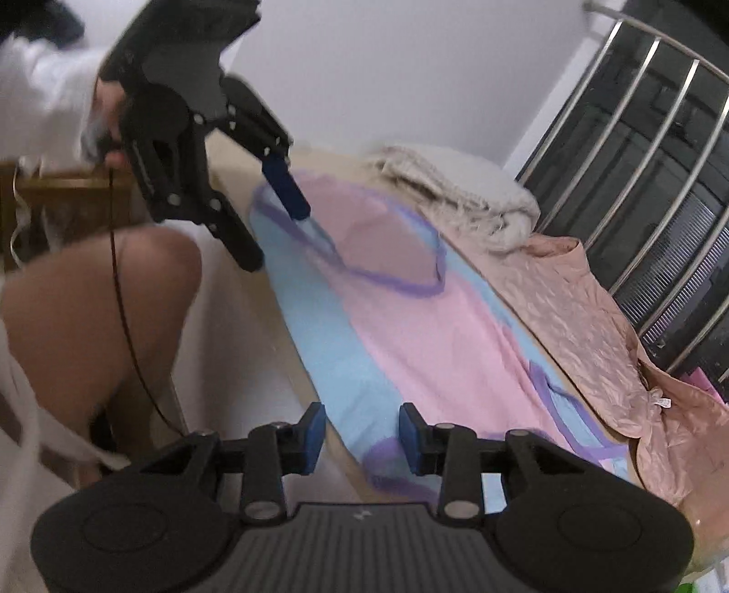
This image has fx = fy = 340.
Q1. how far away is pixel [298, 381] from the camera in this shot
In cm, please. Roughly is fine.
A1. 19

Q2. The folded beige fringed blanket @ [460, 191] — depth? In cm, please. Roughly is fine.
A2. 54

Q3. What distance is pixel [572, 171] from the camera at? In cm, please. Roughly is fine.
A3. 77

